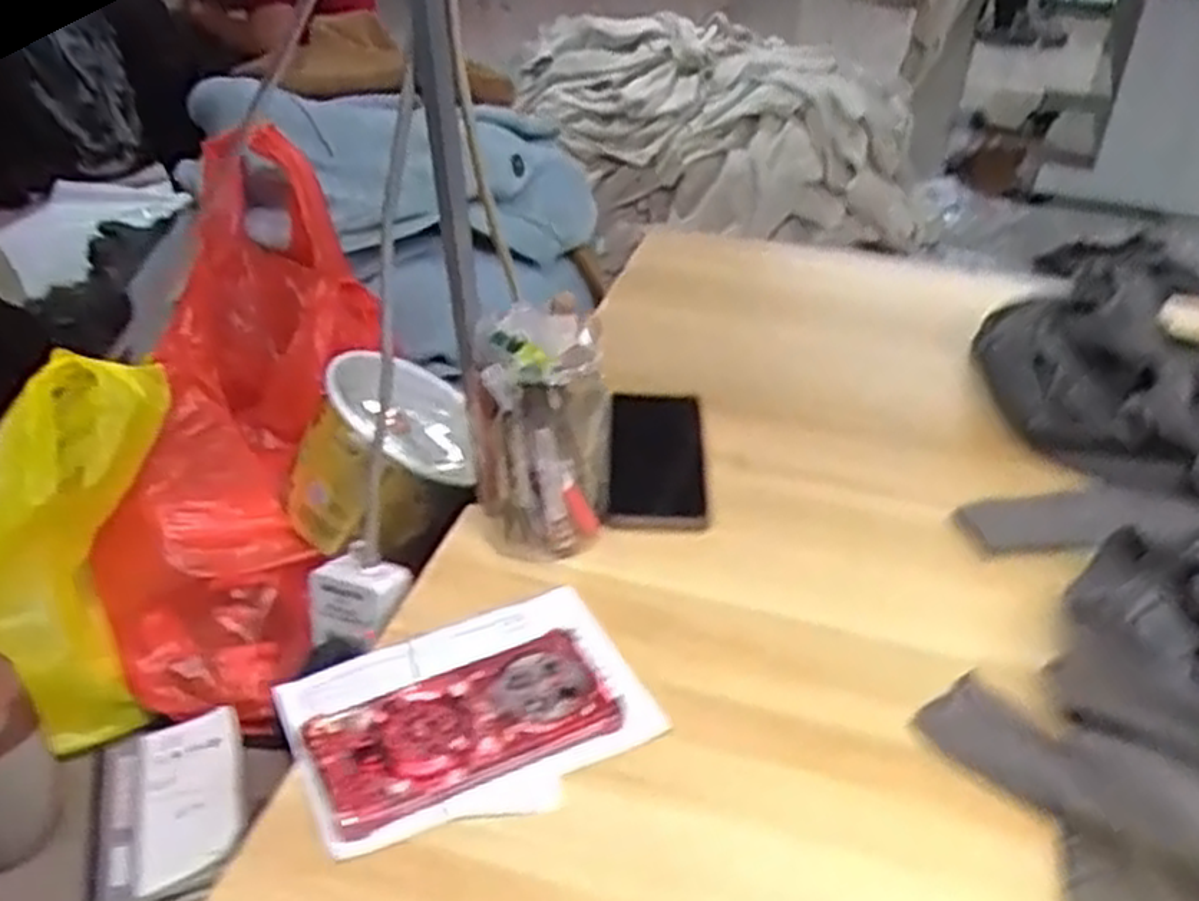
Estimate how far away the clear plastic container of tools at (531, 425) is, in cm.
70.9
